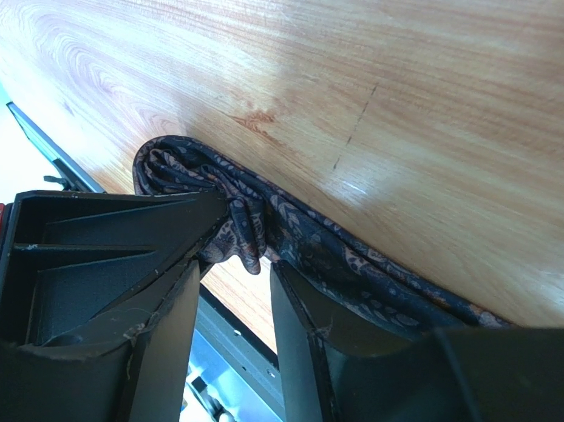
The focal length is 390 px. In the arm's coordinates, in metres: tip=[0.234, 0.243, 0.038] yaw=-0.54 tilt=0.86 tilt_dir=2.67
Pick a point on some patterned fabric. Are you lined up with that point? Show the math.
Patterned fabric: at (275, 228)
Spot straight below the gripper: (254, 243)
Offset right in the picture ≈ 0.003 m
Offset up in the picture ≈ 0.008 m
Picture right, in the arm's axes = (cos(yaw), sin(yaw)) = (cos(-0.54), sin(-0.54)) = (0.858, -0.514)
Picture up, in the arm's axes = (-sin(yaw), cos(yaw)) = (0.514, 0.858)
Move = offset right × picture right + offset up × picture up = 0.003 × (0.858, -0.514) + 0.008 × (0.514, 0.858) = (0.007, 0.005) m
Goal = tip + move = (0.234, 0.243) + (0.007, 0.005) = (0.241, 0.248) m
Length of the move = √(0.007² + 0.005²) = 0.009 m
Lined up (within 0.02 m)? 0.009 < 0.02, so yes
